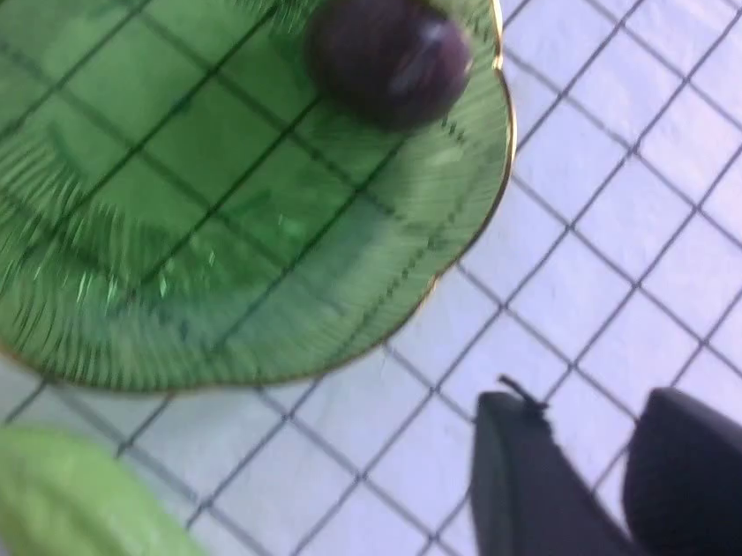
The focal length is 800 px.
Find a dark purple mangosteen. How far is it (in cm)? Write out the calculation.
Location: (386, 55)
Edge pixels: (321, 4), (453, 104)
Size in the image = sqrt((453 - 321)^2 + (104 - 4)^2) = 166 px
True size: about 6.5 cm
Distance from the camera = focal length * true size / size in the image = 800 * 6.5 / 166 = 31.3 cm
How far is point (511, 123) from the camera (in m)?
0.301
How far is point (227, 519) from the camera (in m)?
0.308
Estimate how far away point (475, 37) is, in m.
0.306
